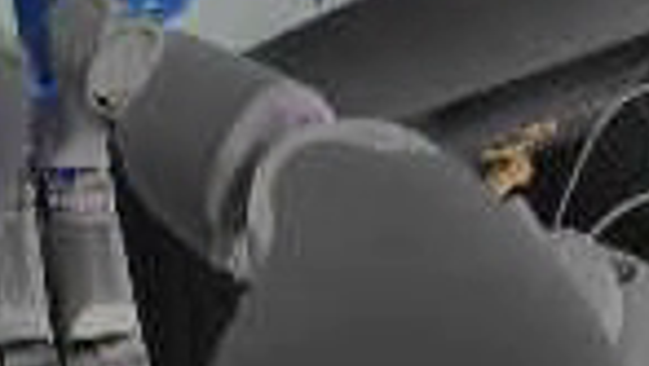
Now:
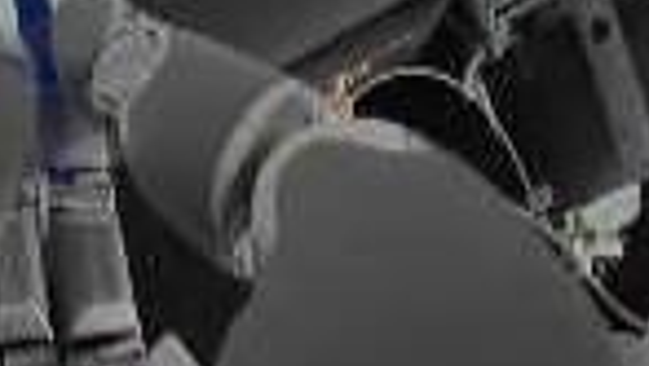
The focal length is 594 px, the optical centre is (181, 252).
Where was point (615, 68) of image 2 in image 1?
out of view
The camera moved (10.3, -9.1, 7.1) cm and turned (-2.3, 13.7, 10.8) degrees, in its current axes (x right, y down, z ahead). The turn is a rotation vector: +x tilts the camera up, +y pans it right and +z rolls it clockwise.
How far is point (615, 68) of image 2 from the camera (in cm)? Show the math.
Same point in image 1: out of view, so can't triangulate
Depth ≈ 90.3 cm
